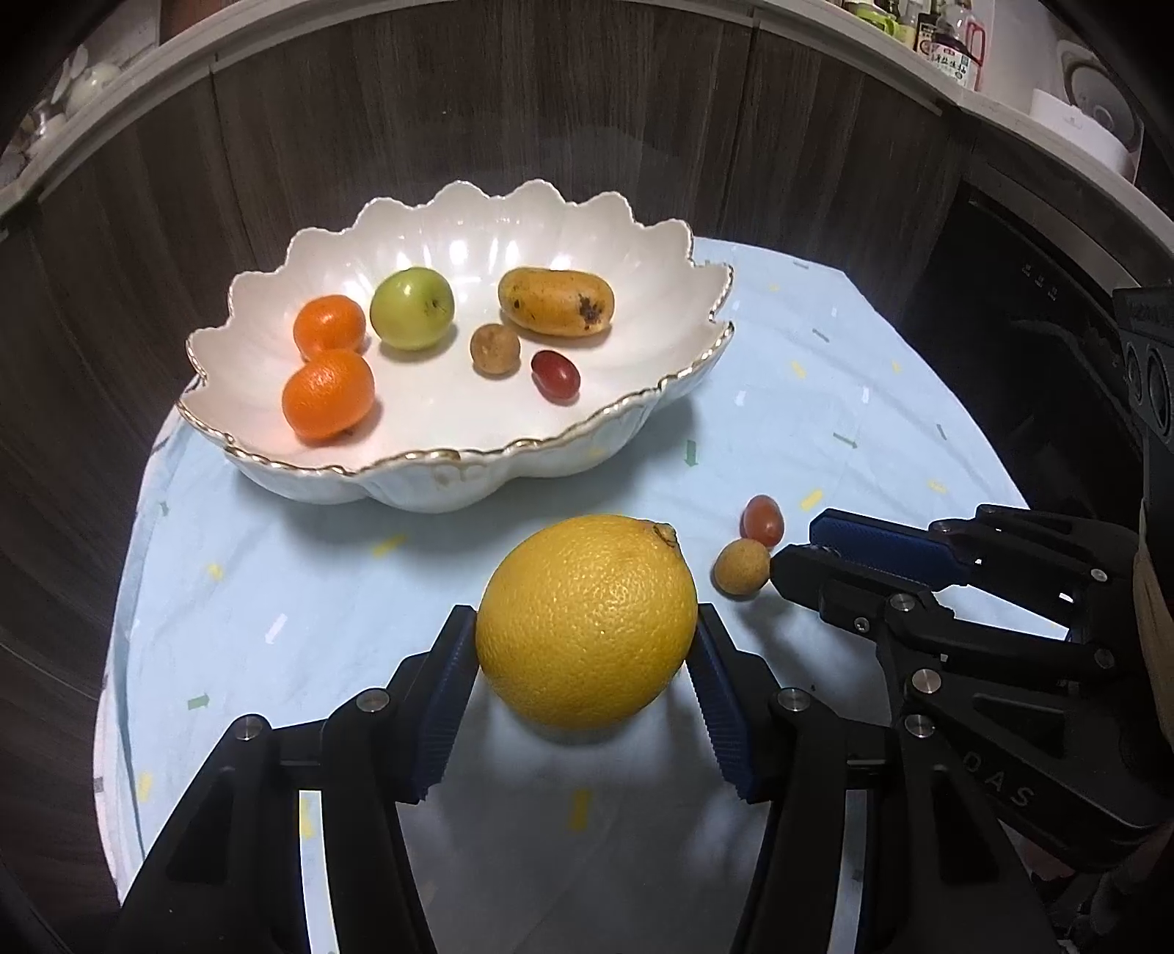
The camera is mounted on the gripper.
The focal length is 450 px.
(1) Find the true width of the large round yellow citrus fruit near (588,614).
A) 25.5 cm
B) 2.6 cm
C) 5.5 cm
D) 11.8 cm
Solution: C
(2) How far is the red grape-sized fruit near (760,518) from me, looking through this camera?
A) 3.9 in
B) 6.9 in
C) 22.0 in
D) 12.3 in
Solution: B
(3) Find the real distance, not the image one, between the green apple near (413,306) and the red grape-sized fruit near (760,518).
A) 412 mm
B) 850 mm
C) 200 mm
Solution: C
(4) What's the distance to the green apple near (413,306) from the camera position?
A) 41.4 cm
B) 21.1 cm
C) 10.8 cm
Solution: B
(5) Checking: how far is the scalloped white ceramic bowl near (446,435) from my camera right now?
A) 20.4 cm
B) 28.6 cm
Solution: A
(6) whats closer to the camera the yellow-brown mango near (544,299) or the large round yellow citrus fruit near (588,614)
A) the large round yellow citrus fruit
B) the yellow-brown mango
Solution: A
